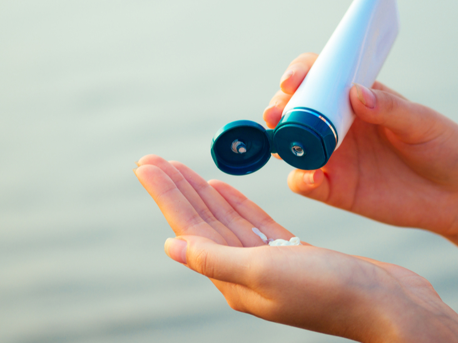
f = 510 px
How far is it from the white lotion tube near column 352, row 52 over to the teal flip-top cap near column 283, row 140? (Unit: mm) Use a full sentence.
The teal flip-top cap near column 283, row 140 lies at a distance from the white lotion tube near column 352, row 52 of about 77 mm.
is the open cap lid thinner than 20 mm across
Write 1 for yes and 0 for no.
0
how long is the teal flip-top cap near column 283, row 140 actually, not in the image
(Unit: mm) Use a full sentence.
End to end, the teal flip-top cap near column 283, row 140 spans about 76 mm.
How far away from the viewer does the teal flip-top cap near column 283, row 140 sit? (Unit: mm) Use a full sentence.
From the look of it, the teal flip-top cap near column 283, row 140 is 299 mm from the camera.
